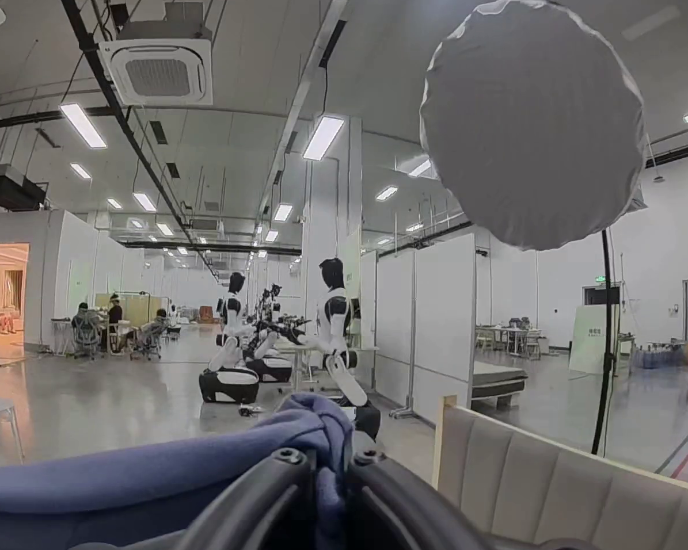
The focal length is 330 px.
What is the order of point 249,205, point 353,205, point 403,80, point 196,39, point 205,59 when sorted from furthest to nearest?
point 249,205
point 353,205
point 403,80
point 205,59
point 196,39

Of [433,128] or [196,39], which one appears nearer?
[433,128]

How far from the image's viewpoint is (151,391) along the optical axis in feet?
12.360

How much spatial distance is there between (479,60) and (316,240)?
5.625m

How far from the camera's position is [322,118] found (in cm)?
373.7

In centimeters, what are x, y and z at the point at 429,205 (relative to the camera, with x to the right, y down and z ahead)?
(264.8, -216.9, 989.3)

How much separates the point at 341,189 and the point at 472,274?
4.534 m

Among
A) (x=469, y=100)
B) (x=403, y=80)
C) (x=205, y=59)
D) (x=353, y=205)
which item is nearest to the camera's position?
(x=469, y=100)

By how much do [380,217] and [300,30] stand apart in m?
6.224

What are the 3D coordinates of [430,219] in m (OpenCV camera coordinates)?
(2.708, -1.757, 10.024)

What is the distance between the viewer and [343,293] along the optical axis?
8.414ft

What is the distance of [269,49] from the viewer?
448.7 centimetres

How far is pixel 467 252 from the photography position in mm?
2625

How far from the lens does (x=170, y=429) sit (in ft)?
8.573

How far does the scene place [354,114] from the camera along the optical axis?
21.651 ft

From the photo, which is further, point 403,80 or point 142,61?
point 403,80

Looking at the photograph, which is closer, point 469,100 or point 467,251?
point 469,100

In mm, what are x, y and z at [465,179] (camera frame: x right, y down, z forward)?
(445, -355, 1128)

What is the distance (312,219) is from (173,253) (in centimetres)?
387.8

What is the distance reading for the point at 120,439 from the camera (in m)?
2.170

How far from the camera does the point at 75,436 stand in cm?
199.1

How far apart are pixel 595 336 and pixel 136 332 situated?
953.4 cm

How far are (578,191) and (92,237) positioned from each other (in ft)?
29.666
